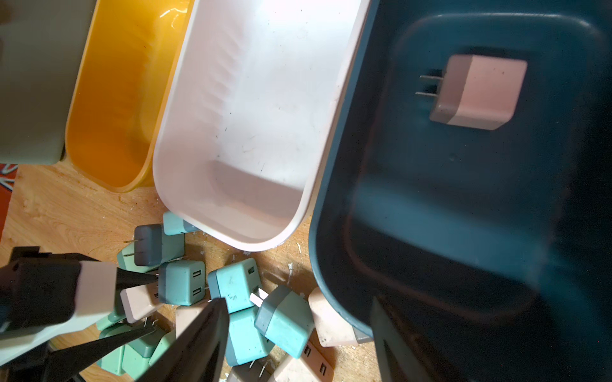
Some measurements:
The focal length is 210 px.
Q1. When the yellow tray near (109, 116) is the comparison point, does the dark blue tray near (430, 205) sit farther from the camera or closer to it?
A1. closer

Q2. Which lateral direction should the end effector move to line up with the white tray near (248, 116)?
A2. left

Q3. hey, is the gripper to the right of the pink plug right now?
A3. no

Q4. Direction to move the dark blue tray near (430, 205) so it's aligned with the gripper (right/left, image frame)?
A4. left

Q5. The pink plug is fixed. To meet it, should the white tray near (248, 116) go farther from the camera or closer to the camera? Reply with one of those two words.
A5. closer

